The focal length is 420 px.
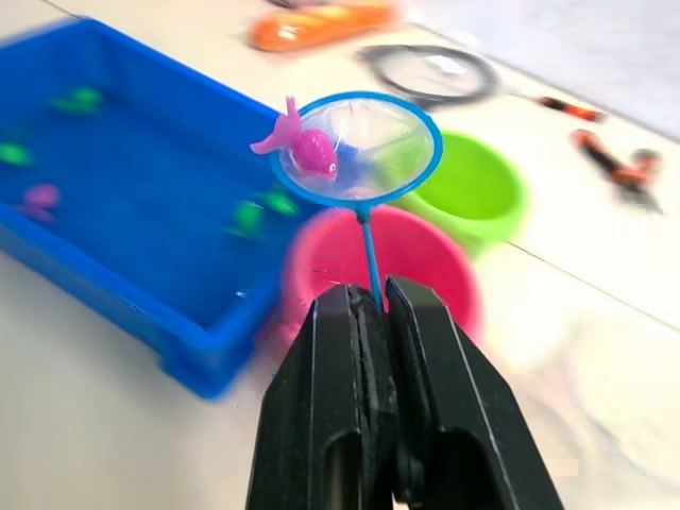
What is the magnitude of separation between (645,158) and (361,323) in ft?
2.116

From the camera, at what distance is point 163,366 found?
26.7 centimetres

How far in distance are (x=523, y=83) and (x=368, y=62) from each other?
242 mm

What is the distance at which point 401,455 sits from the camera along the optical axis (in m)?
0.061

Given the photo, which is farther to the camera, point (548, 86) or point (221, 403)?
point (548, 86)

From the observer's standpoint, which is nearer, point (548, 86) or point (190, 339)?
point (190, 339)

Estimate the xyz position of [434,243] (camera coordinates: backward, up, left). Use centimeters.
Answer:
(-26.0, 0.6, -5.8)

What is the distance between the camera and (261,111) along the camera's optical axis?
33.7 cm

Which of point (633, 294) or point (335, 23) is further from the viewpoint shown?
point (335, 23)

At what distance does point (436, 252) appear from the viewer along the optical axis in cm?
26.0

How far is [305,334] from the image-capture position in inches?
2.78

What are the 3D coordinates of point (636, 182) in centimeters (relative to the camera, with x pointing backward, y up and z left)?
(-50.5, 8.8, -36.3)

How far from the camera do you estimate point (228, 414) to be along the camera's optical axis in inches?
10.20

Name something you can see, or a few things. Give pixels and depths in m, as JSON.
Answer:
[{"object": "glossy pink fish", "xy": [302, 150], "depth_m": 0.184}]

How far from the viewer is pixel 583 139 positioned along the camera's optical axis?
1.827ft

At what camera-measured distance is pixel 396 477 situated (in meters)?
0.060

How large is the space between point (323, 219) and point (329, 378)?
0.188 m

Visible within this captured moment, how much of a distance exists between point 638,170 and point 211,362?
1.864 feet
